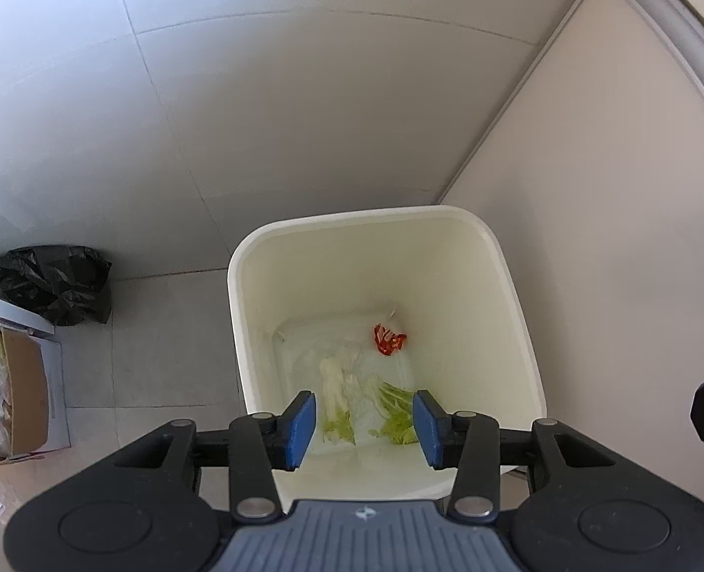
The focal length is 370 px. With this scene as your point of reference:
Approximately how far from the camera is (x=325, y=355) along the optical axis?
49.2cm

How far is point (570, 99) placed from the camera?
239 mm

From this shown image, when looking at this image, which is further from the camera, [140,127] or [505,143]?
[505,143]

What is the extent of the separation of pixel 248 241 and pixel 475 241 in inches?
7.46

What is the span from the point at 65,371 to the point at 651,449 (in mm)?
979

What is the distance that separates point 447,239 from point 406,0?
0.21 meters

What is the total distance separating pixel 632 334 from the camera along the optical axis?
207mm

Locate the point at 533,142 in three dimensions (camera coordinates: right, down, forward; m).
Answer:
(0.173, -0.142, 0.304)

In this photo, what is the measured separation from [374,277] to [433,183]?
186mm

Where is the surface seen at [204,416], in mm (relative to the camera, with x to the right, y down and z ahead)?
(-295, 254, 650)

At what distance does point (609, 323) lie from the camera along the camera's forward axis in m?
0.23

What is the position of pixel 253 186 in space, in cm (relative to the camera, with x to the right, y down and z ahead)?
(-12.6, -12.9, 44.9)

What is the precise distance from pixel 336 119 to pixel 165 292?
545mm

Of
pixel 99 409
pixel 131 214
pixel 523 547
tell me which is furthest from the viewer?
pixel 99 409

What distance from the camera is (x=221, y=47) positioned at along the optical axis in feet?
0.77

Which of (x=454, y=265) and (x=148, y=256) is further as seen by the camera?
(x=148, y=256)

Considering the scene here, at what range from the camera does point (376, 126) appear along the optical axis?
364 mm

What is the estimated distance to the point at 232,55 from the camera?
0.25 metres

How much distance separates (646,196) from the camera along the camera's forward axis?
0.604ft

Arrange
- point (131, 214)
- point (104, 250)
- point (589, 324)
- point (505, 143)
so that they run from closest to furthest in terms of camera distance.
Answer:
point (589, 324) < point (505, 143) < point (131, 214) < point (104, 250)

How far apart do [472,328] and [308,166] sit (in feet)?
0.86

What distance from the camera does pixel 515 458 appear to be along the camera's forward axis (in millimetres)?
89

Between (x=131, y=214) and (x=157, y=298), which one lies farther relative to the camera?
(x=157, y=298)
